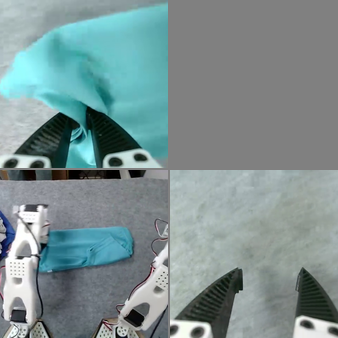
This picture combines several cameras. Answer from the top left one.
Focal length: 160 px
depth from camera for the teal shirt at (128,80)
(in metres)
0.114 metres
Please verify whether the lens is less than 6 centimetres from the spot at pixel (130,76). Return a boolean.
false
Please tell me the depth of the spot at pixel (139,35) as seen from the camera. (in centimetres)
9.6 centimetres
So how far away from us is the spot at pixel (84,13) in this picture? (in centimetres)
9.2 centimetres
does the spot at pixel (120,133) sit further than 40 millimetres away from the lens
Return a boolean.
true
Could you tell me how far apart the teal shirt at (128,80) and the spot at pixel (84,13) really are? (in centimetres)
5.4 centimetres
